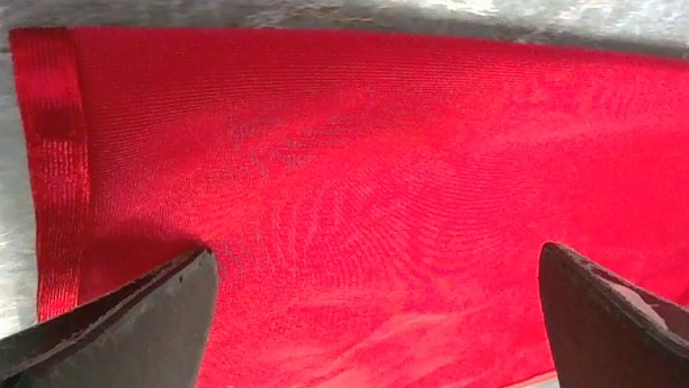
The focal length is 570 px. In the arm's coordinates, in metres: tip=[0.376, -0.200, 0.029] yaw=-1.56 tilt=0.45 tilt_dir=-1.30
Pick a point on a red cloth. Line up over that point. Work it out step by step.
Red cloth: pixel (373, 161)
Where the gripper would land: (347, 215)
Offset right in the picture: about 0.008 m
Offset up in the picture: about 0.018 m
Picture right, in the arm's axes = (cos(yaw), sin(yaw)) = (cos(-1.56), sin(-1.56)) = (0.011, -1.000)
Picture up, in the arm's axes = (-sin(yaw), cos(yaw)) = (1.000, 0.011)
Move = offset right * picture right + offset up * picture up = 0.008 * (0.011, -1.000) + 0.018 * (1.000, 0.011) = (0.018, -0.008) m
Goal = tip + move = (0.376, -0.200) + (0.018, -0.008) = (0.394, -0.208) m
Distance to move = sqrt(0.018^2 + (-0.008)^2) = 0.01970 m
Already lined up (within 0.02 m)? 0.01970 < 0.02, so yes
